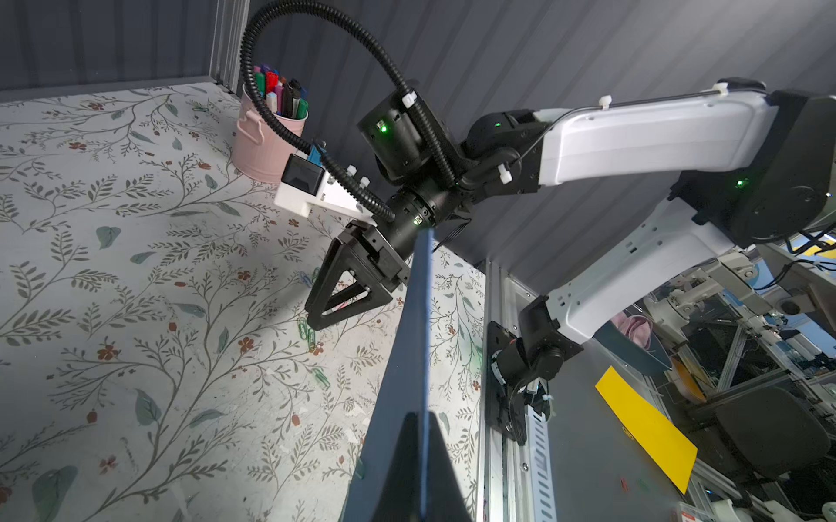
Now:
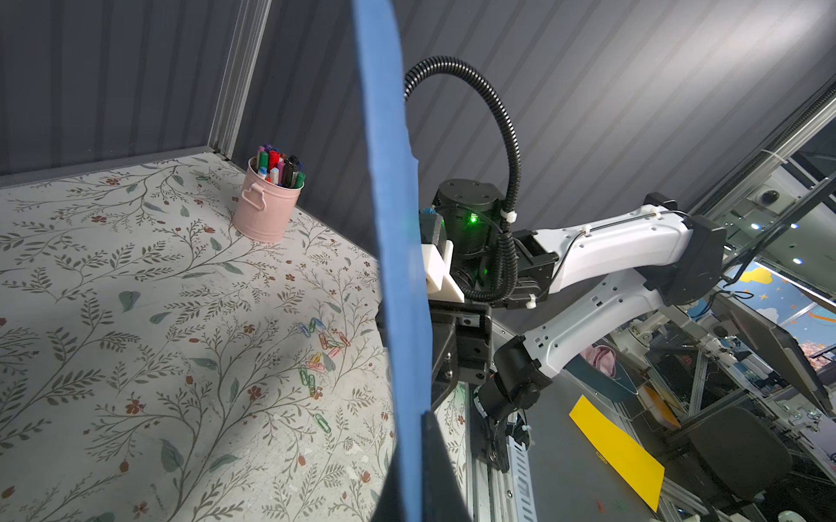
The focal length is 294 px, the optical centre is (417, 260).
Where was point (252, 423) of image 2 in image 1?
[241, 376]
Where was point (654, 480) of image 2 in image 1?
[684, 461]
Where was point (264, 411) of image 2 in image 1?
[256, 365]
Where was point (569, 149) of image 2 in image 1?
[631, 76]
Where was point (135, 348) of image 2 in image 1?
[112, 289]
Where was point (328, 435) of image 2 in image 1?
[327, 394]
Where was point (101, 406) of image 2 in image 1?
[68, 350]
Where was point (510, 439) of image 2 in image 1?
[528, 408]
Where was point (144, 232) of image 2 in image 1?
[129, 163]
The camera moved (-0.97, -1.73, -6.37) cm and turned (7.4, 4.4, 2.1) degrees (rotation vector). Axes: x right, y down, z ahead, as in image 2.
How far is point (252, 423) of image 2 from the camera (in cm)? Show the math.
In image 1: (241, 376)
Lens distortion: small, but non-square pixels can throw off triangulation
Depth ≈ 33.1 cm
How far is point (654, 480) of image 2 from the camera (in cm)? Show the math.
In image 1: (684, 461)
Lens distortion: small, but non-square pixels can throw off triangulation
Depth ≈ 64.4 cm
